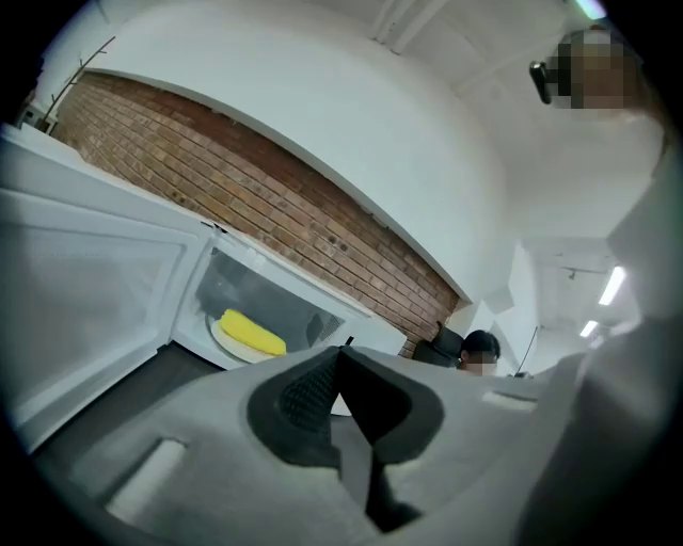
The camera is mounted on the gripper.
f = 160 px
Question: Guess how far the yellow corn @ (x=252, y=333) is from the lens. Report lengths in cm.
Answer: Approximately 30.2 centimeters.

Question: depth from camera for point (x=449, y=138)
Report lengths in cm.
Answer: Approximately 79.9 centimeters.

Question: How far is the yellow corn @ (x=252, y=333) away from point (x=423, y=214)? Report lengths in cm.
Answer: Approximately 89.5 centimeters.

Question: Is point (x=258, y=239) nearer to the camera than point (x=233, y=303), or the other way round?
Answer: Point (x=233, y=303).

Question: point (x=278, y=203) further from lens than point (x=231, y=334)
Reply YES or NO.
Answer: YES.

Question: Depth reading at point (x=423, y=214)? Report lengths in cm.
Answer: Approximately 77.7 centimeters.

